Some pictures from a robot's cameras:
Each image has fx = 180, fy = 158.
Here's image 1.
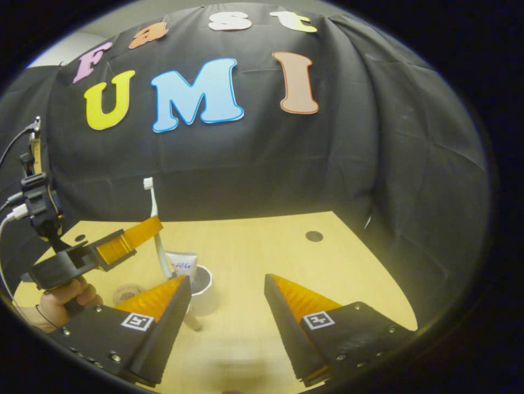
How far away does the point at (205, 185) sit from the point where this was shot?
24.7 inches.

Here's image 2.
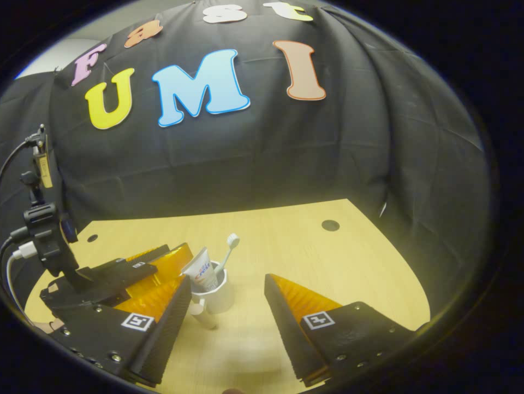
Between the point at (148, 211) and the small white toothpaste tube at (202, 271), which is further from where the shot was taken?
The point at (148, 211).

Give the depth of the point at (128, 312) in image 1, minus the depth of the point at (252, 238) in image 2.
-16.3 inches.

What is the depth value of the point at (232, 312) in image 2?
10.0 inches.

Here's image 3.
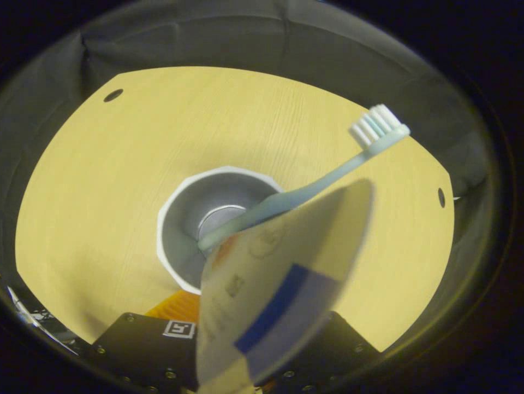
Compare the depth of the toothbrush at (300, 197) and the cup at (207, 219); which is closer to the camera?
The toothbrush.

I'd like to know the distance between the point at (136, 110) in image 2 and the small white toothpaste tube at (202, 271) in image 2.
27.9 inches.

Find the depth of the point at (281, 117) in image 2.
21.2 inches.

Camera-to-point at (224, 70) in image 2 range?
17.7 inches.

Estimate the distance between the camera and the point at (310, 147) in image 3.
8.8 inches.

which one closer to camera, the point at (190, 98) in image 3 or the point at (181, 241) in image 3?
The point at (181, 241) in image 3.

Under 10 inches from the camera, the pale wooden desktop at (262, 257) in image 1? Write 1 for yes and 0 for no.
0

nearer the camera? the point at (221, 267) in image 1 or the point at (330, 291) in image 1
The point at (330, 291) in image 1.

